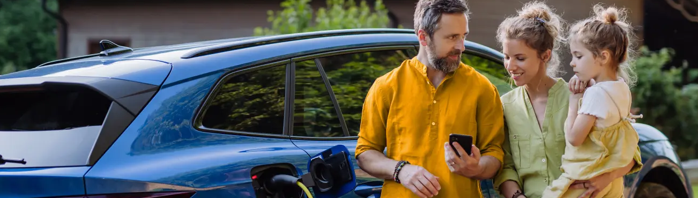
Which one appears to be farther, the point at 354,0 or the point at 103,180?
the point at 354,0

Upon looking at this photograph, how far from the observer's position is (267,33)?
890cm

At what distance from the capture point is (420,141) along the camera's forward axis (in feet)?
8.96

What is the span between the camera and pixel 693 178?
9.97 metres

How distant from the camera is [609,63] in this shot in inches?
110

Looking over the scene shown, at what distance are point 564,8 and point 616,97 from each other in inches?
442

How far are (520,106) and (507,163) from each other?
223 mm

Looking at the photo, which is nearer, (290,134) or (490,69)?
(290,134)

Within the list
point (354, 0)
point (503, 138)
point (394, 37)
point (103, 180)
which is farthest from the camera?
point (354, 0)

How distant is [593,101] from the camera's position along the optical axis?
2691 mm

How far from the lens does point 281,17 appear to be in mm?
9213

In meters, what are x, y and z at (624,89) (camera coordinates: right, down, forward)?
(0.99, -0.03, 2.78)

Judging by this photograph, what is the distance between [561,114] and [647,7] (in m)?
12.9

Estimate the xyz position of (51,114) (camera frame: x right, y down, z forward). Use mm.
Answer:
(-1021, 53, 2710)

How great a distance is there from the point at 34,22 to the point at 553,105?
38.3 meters

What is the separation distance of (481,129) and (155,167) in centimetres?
113

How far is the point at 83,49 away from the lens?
57.7 ft

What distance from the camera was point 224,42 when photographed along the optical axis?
344 centimetres

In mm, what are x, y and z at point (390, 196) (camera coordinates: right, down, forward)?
(147, 347, 2798)

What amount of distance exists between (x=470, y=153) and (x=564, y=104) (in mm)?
544

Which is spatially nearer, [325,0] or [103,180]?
[103,180]

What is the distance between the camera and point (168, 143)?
2.64 meters

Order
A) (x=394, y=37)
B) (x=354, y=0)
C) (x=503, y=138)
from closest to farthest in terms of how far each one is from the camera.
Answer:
(x=503, y=138), (x=394, y=37), (x=354, y=0)
